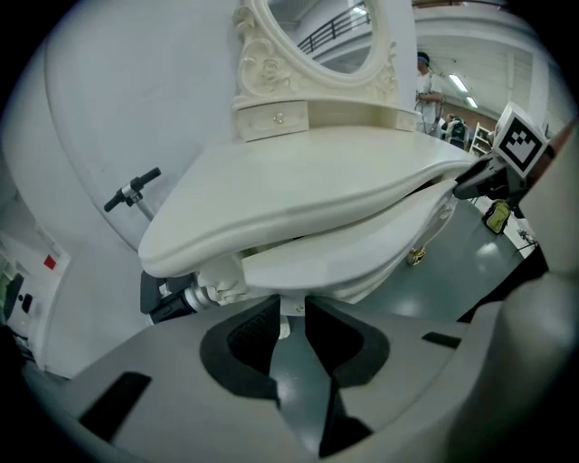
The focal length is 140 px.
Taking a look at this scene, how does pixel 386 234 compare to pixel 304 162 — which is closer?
pixel 386 234

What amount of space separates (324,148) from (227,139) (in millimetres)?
347

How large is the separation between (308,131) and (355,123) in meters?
0.28

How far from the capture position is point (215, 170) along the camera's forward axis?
0.521 feet

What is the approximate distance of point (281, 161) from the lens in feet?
0.49

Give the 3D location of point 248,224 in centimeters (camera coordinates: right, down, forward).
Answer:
(-2.9, -0.3, 8.9)

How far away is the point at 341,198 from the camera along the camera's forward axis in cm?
9.5

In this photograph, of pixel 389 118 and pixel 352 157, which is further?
pixel 389 118

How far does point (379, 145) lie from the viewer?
0.634 feet

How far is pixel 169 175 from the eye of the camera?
344mm

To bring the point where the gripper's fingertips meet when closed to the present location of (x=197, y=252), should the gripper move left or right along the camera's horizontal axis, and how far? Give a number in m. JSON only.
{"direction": "left", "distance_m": 0.073}

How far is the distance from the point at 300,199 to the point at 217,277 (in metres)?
0.13

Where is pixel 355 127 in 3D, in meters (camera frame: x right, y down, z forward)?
(0.195, -0.311, 0.341)

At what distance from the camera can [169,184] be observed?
1.184ft

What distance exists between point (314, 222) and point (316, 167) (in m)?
0.07

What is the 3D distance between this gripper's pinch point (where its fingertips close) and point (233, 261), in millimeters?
74

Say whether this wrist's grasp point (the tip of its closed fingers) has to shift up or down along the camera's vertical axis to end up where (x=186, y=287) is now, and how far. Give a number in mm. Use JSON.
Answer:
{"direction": "down", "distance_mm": 91}

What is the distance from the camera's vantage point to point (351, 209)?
0.315 feet

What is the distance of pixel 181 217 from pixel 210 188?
51 mm

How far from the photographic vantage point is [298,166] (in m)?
0.14

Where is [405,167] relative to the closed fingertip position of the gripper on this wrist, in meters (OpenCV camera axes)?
(0.126, -0.126, 0.015)

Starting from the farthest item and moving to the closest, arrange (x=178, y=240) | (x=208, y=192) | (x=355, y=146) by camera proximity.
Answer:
(x=355, y=146) > (x=208, y=192) > (x=178, y=240)

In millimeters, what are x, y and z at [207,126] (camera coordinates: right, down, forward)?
(-249, -306, 310)

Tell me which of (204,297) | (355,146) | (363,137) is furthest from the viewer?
(204,297)

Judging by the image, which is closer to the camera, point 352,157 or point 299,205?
point 299,205

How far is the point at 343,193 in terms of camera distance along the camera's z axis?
0.10 metres

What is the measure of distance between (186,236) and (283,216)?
72 millimetres
